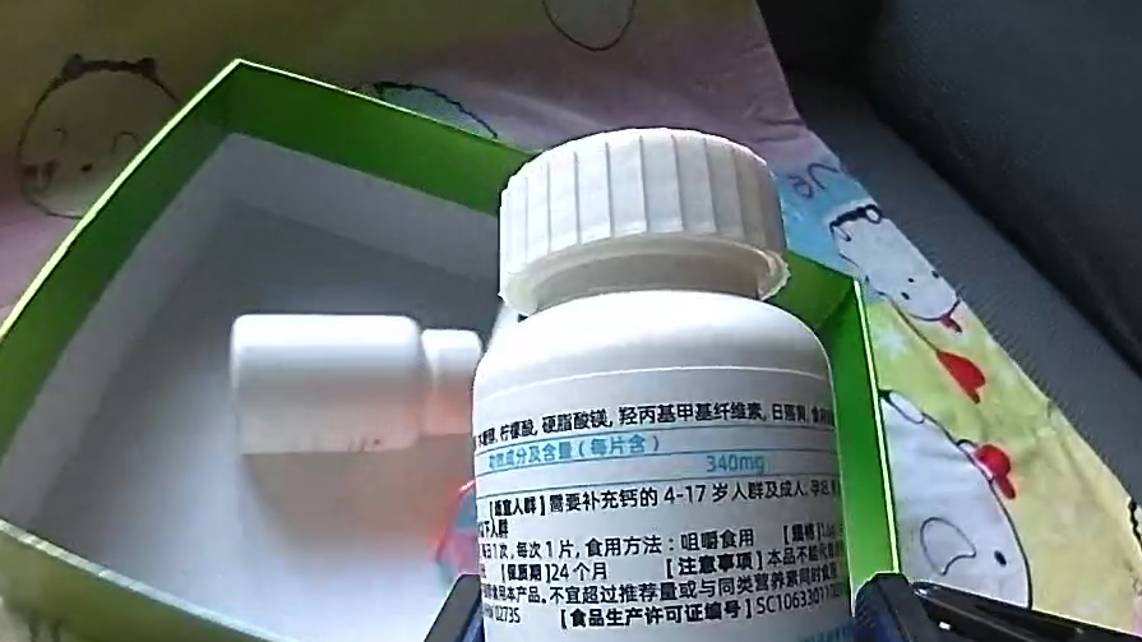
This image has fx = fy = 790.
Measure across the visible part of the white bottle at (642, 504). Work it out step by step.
True span ≈ 4.7 cm
Opposite edges: (478, 515), (838, 491)
Span in pixels = √((838 − 478)² + (515 − 491)²) = 361 px
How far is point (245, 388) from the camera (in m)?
0.214
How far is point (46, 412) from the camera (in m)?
0.182
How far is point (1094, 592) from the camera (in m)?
0.395
